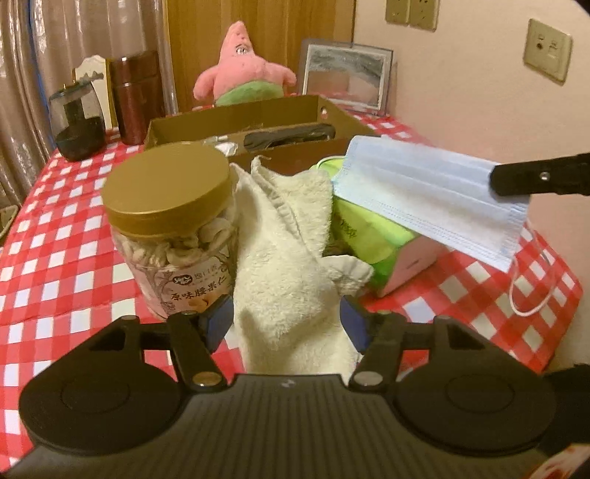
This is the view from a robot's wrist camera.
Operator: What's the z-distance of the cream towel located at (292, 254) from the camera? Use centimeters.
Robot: ~17.8 centimeters
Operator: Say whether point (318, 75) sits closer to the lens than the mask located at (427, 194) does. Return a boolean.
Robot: False
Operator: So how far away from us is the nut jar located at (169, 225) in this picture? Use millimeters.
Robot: ~147 millimeters
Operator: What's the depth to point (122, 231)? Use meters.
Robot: ~0.148 meters
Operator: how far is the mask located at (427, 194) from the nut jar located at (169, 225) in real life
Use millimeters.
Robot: ~173 millimeters
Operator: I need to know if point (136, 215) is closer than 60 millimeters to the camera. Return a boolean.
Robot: False
